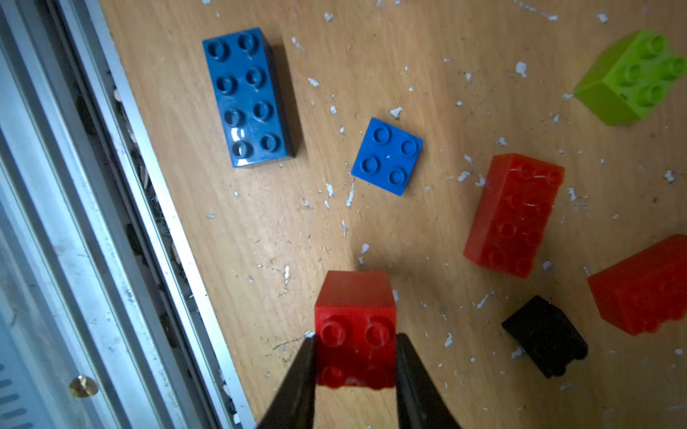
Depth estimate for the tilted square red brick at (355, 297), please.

roughly 97 mm

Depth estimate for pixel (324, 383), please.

roughly 87 mm

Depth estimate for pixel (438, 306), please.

roughly 165 mm

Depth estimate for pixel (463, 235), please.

roughly 158 mm

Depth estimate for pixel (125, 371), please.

roughly 170 mm

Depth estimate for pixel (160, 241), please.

roughly 178 mm

